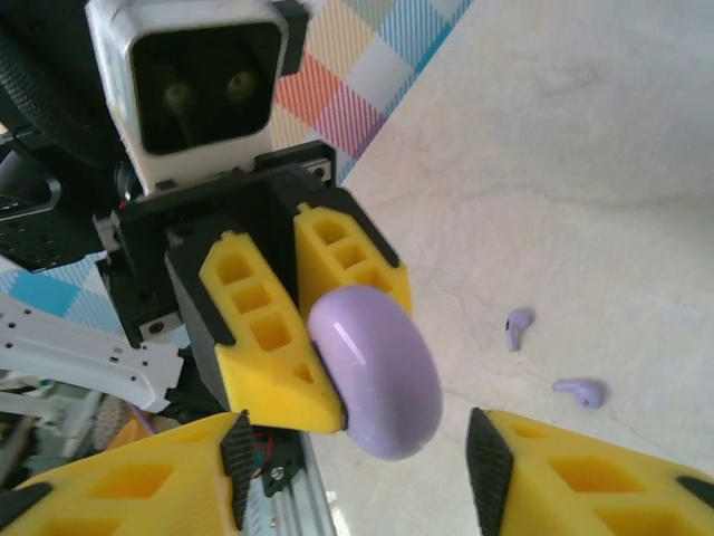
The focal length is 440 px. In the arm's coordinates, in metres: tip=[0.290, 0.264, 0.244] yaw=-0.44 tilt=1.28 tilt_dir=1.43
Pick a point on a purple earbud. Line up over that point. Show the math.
Purple earbud: pixel (519, 321)
Going straight down, the gripper lands: below the picture
Offset right in the picture ~ -0.047 m
Offset up in the picture ~ 0.155 m
Picture right, in the arm's axes = (cos(yaw), sin(yaw)) = (cos(-0.44), sin(-0.44)) = (0.905, -0.426)
Picture up, in the arm's axes = (-sin(yaw), cos(yaw)) = (0.426, 0.905)
Move = offset right * picture right + offset up * picture up = -0.047 * (0.905, -0.426) + 0.155 * (0.426, 0.905) = (0.023, 0.160) m
Target = tip + move = (0.290, 0.264) + (0.023, 0.160) = (0.313, 0.424) m
Length of the move = sqrt(0.023**2 + 0.160**2) = 0.162 m
Lined up to begin with (within 0.02 m)? 0.162 >= 0.02, so no
